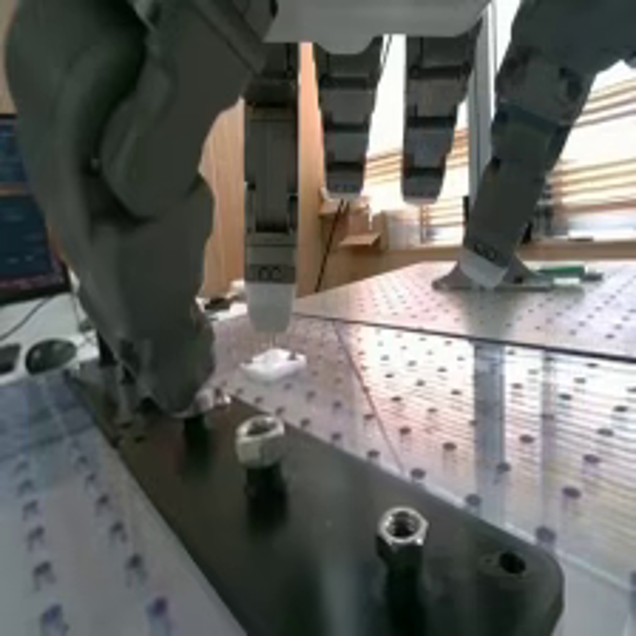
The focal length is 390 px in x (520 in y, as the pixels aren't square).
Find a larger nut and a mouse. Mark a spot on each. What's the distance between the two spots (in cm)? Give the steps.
Larger nut: at (262, 441), depth: about 14.6 cm
Mouse: at (52, 353), depth: about 66.0 cm
Difference in the image plane: about 43.9 cm
Depth difference = 66.0 - 14.6 = 51.4 cm
Straight-line distance = sqrt(difference in the image plane^2 + depth difference^2) = sqrt(43.9^2 + 51.4^2) = 67.6 cm
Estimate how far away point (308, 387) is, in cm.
26.2
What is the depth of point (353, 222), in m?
3.326
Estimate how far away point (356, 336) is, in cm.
36.4
